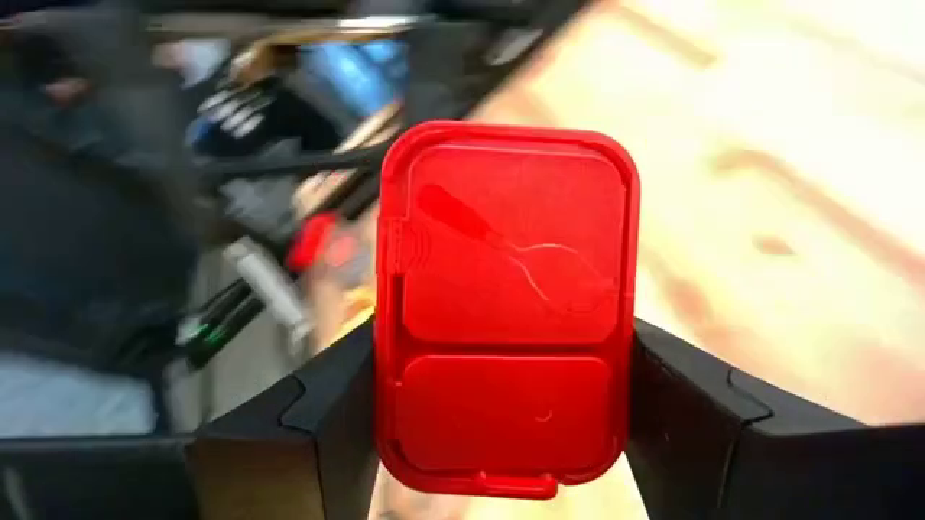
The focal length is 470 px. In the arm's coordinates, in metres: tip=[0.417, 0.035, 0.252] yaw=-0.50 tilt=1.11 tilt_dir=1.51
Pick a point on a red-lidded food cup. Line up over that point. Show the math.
Red-lidded food cup: pixel (505, 325)
Spot straight below the gripper: (506, 337)
Error right in the image: about 0.013 m
Error up in the image: about -0.008 m (as if seen from straight overhead; perspective puts the point's pixel above the landing spot)
Image right, in the arm's axes = (cos(yaw), sin(yaw)) = (cos(-0.50), sin(-0.50)) = (0.878, -0.479)
Image up, in the arm's axes = (-sin(yaw), cos(yaw)) = (0.479, 0.878)
Move = error right * image right + error up * image up = 0.013 * (0.878, -0.479) + (-0.008) * (0.479, 0.878) = (0.008, -0.013) m
Target = tip + move = (0.417, 0.035) + (0.008, -0.013) = (0.425, 0.022) m
Distance to move = sqrt(0.008^2 + (-0.013)^2) = 0.015 m
Lined up already (within 0.02 m)? 0.015 < 0.02, so yes
